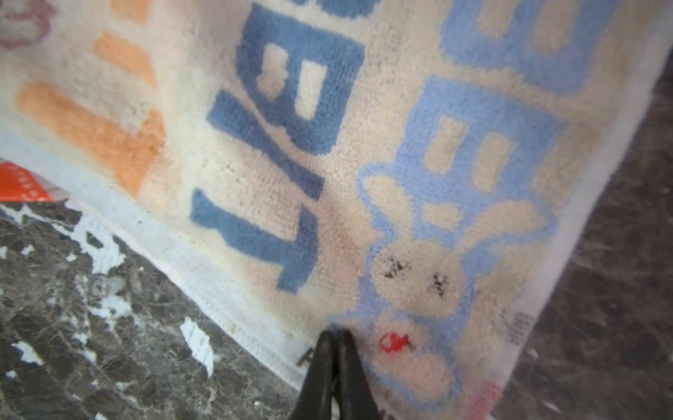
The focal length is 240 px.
Distance, the surface at (582, 335) to the surface at (240, 223)? (in inches) ~4.9 in
How far is the surface at (205, 99) from the surface at (130, 263)? (in inches) ~3.5 in
I need to know if the surface at (473, 301) is closer than 1 in to the camera. no
Estimate depth: the surface at (240, 223). (in inches) It's roughly 3.1 in from the lens.
Which sits closer to the camera, the surface at (205, 99) or the surface at (130, 263), in this frame? The surface at (205, 99) is in front.
What is the distance between the camera and the surface at (355, 100)? (in inches) About 2.9 in.
distance from camera to the surface at (250, 93)? (in inches) It's 2.9 in away.
